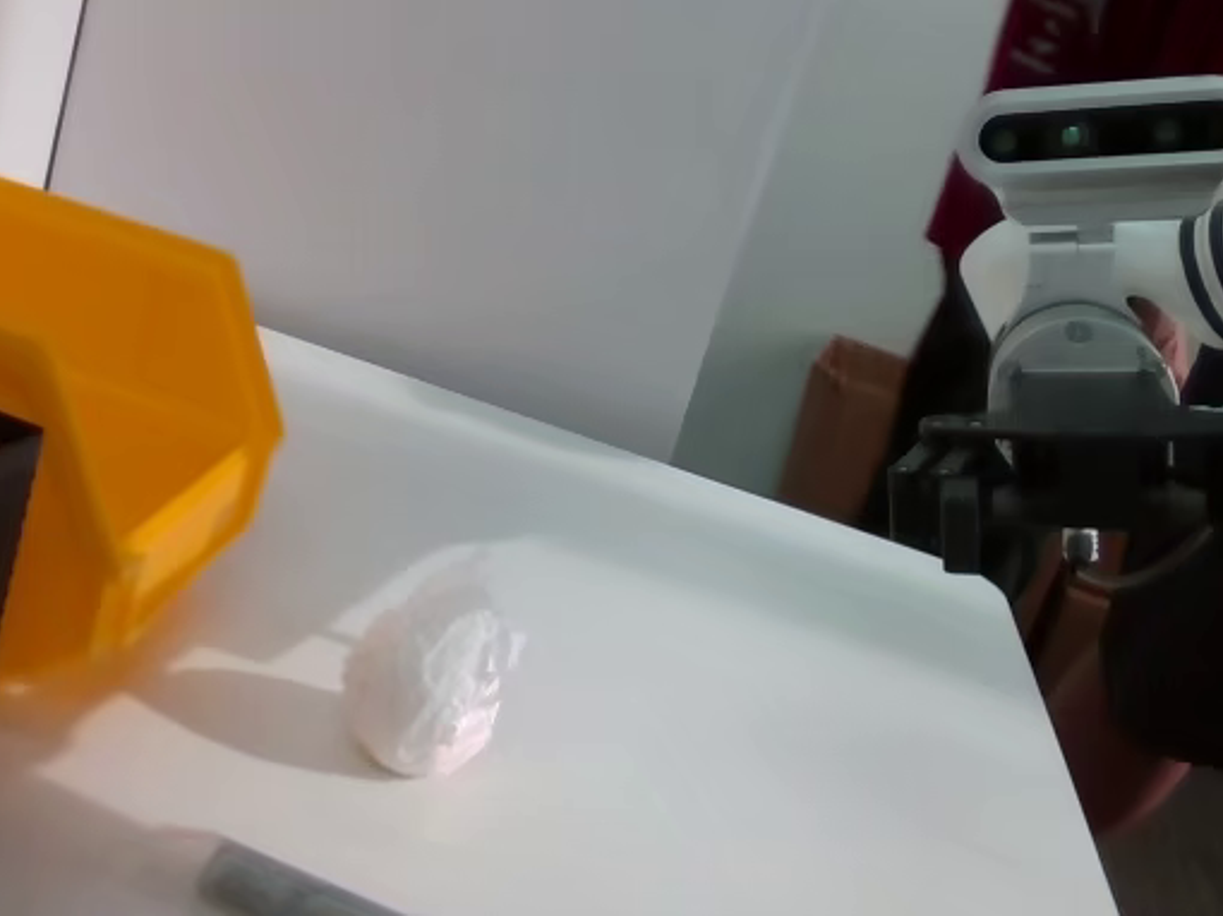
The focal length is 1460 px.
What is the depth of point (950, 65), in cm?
218.6
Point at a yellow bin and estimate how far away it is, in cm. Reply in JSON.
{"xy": [101, 406], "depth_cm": 53.7}
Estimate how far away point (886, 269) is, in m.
2.282
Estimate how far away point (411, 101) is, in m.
0.830
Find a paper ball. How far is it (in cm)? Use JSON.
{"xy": [430, 682], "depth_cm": 47.6}
